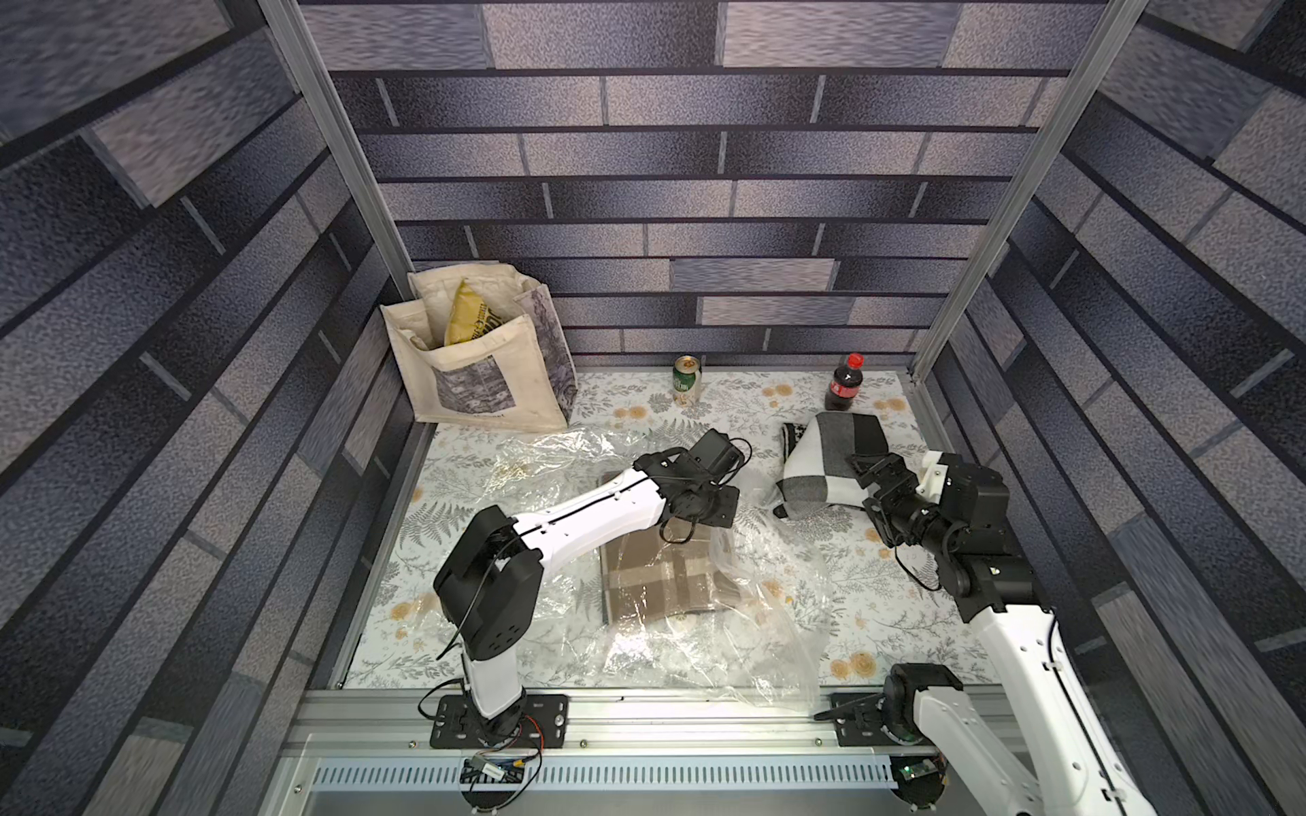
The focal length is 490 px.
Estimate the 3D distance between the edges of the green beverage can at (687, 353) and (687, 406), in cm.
12.0
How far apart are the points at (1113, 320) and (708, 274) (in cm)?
68.4
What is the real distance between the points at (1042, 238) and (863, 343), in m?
0.417
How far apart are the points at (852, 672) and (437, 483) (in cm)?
85.7
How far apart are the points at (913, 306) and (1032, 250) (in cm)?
26.5
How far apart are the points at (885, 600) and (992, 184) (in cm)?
79.5
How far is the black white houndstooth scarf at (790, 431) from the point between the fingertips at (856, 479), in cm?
28.7
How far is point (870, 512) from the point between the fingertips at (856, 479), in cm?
5.6
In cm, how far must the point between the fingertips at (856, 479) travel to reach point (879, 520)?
9.0
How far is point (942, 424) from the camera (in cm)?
118.9
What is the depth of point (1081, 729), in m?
0.427
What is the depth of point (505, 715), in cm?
65.0
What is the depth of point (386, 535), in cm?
101.1
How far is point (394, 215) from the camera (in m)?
0.954
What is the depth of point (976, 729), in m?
0.572
